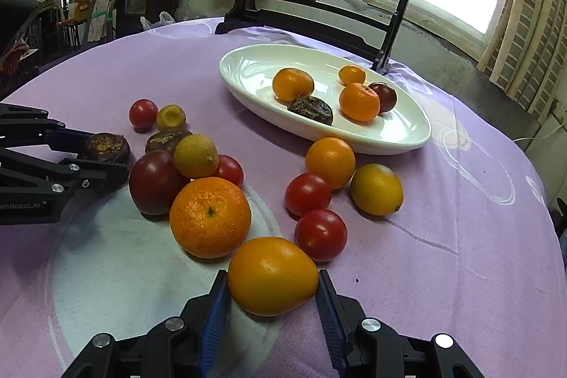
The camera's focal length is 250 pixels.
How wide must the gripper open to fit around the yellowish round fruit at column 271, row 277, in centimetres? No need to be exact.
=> 4 centimetres
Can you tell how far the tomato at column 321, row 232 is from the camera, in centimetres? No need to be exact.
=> 13 centimetres
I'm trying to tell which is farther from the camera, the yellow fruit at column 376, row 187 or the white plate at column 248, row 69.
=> the white plate
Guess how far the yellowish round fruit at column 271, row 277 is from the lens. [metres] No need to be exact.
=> 0.10 metres
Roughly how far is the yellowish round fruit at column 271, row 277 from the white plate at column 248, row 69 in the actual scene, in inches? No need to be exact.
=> 11 inches
